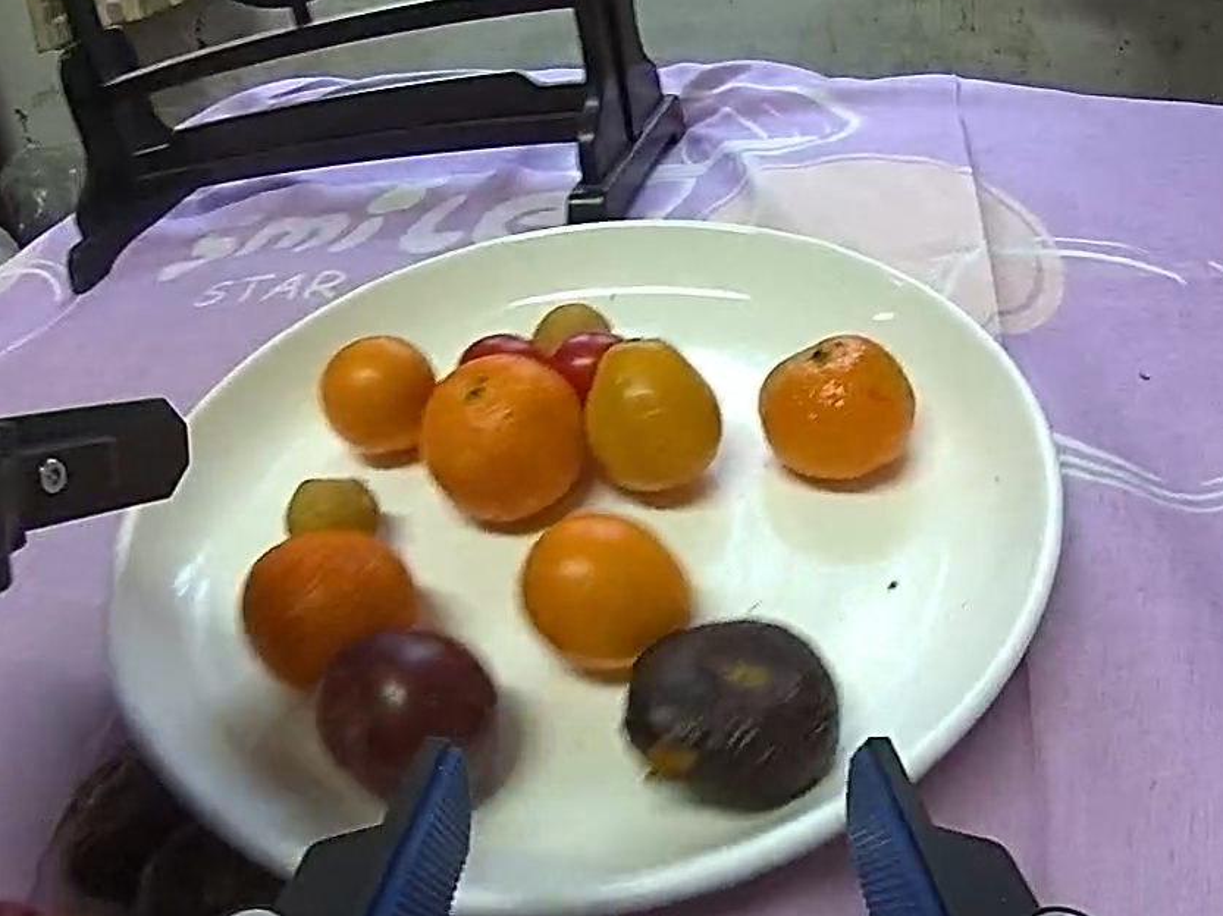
**Measuring each object's horizontal distance from the right edge of the image, which is closer, the dark purple passion fruit at [731, 717] or the yellow-green fruit at [331, 504]?
[1] the yellow-green fruit [2] the dark purple passion fruit**
[2]

**Which one, the dark purple passion fruit at [731, 717] or the yellow-green fruit at [331, 504], is not the rightmost of the two?
[1] the dark purple passion fruit [2] the yellow-green fruit**
[2]

